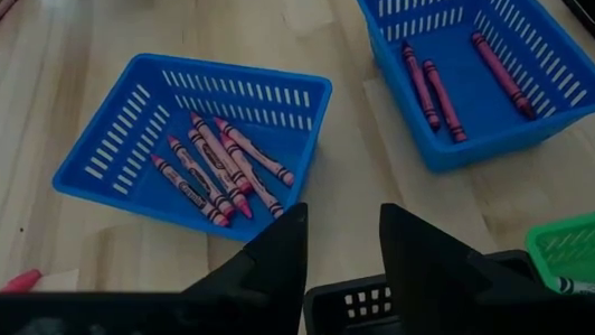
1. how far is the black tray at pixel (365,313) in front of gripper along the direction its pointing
6.3 cm
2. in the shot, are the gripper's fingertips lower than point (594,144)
yes
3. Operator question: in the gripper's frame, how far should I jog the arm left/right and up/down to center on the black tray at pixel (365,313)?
right 1.7 cm, down 9.3 cm
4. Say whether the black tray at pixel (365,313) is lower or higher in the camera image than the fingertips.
lower
